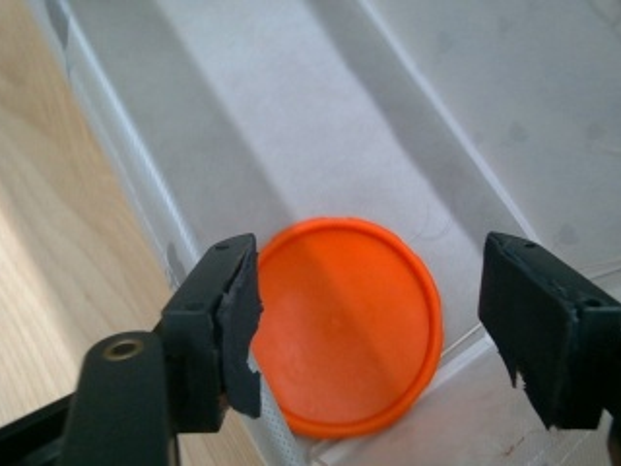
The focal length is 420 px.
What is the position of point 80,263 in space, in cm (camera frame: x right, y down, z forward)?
(-15.9, 2.1, 30.1)

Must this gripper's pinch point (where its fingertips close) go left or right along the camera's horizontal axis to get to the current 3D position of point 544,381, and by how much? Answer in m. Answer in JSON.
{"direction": "right", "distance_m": 0.027}

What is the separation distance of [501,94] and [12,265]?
37.8 cm

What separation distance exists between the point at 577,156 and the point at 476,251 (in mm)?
103

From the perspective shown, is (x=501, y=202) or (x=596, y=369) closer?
(x=596, y=369)

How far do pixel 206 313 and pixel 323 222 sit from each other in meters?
0.24

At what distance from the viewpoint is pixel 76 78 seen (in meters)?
0.15

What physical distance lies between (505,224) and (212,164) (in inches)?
9.88

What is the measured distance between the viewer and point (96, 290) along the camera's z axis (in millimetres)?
296

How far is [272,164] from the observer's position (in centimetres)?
34.6

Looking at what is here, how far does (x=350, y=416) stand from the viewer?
27.4 cm

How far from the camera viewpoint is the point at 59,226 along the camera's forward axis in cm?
30.7

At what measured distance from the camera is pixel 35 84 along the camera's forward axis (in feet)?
1.12

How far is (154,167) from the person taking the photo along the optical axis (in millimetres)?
124

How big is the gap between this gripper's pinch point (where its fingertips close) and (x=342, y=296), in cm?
19.2

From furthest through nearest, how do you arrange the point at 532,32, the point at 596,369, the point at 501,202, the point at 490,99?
the point at 501,202
the point at 490,99
the point at 532,32
the point at 596,369

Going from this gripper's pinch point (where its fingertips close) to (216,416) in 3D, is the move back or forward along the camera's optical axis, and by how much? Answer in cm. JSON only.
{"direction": "back", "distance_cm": 3.8}

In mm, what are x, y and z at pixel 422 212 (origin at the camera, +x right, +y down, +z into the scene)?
(94, -17, 349)

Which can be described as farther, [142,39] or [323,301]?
[142,39]

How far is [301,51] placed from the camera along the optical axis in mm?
385

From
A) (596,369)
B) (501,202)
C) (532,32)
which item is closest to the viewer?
(596,369)

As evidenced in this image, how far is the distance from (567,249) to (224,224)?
0.27 m

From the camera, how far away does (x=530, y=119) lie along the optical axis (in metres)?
0.31

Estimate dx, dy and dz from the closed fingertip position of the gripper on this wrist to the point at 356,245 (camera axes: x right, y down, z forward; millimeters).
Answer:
(19, 3, 199)

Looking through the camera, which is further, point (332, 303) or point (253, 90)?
point (253, 90)

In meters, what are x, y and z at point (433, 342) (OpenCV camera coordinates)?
(0.086, 0.076, 0.289)

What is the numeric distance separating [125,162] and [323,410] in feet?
0.67
